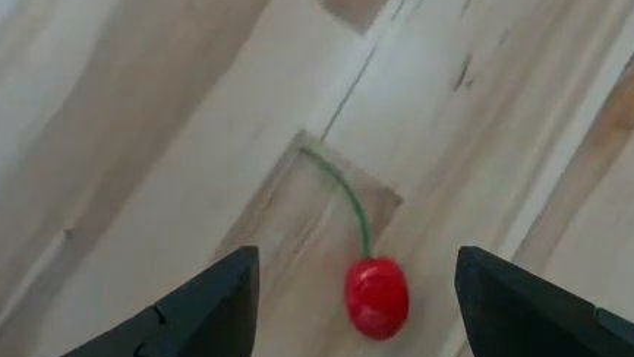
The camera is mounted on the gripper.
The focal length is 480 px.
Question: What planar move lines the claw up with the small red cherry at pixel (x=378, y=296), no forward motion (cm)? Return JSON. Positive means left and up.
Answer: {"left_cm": -0.7, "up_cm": -2.8}

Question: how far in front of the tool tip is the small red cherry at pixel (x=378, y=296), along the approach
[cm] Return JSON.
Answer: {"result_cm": 3.3}

